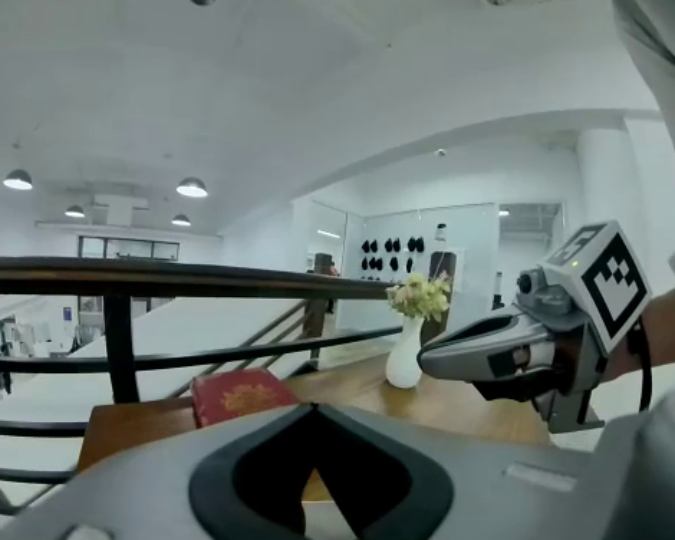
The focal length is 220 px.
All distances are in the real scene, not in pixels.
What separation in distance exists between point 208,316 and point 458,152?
3.821m

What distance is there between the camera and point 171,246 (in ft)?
15.103

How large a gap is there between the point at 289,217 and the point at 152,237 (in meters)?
3.881

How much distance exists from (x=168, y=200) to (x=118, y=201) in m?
1.200

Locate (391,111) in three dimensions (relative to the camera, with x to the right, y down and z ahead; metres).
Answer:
(0.489, -1.380, 1.702)

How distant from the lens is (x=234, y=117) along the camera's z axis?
2.548m

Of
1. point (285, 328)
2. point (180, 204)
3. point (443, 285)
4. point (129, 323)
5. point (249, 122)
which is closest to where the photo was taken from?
point (129, 323)

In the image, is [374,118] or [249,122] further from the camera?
[249,122]

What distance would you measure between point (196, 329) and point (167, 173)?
3878mm

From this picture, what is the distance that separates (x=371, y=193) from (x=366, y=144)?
96.51 inches

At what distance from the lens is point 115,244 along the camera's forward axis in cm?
367.8

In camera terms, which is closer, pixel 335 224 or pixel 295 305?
pixel 295 305

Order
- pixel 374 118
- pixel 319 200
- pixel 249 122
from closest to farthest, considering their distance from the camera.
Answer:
pixel 374 118, pixel 249 122, pixel 319 200

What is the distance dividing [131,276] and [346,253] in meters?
4.014

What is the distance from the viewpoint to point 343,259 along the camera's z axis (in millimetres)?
4240

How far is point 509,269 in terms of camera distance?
3883mm

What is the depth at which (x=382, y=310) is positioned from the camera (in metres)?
3.680

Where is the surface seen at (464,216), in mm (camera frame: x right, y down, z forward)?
(1906, -839, 3085)

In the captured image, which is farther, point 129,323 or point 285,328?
point 285,328

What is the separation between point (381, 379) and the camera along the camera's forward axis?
577 mm

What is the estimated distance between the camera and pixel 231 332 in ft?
5.869

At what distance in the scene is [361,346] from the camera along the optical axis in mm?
3162

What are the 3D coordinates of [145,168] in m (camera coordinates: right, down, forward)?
(-3.686, -2.190, 3.196)
